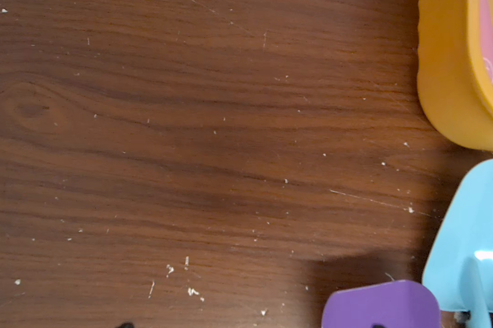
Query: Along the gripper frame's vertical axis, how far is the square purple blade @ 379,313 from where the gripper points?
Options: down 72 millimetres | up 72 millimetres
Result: down 72 millimetres
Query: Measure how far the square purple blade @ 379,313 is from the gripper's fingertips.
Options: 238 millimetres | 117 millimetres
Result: 117 millimetres
